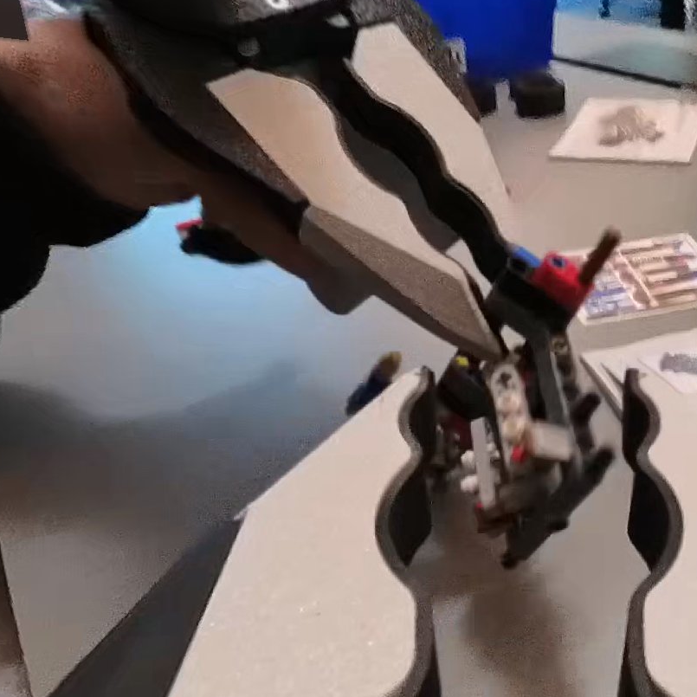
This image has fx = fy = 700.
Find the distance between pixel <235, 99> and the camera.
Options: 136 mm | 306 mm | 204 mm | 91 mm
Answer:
204 mm
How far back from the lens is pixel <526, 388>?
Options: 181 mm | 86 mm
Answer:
181 mm
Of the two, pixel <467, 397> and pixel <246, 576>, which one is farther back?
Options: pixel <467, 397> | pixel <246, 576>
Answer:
pixel <467, 397>
